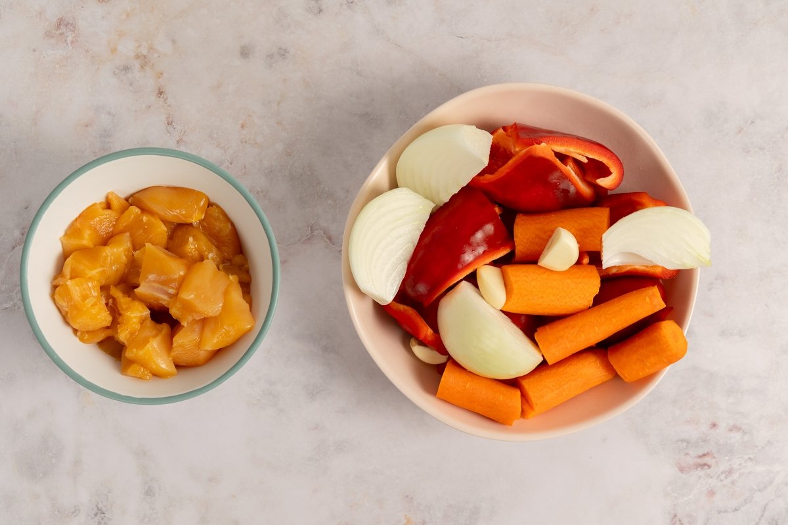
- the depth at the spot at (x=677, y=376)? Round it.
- 66 cm
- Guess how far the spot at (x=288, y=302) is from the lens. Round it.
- 65 cm
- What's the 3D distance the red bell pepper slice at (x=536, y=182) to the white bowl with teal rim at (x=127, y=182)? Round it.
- 24 cm
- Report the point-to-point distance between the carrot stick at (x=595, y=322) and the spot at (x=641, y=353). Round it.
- 3 cm
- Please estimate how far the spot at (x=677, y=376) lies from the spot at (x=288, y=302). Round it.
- 26 cm
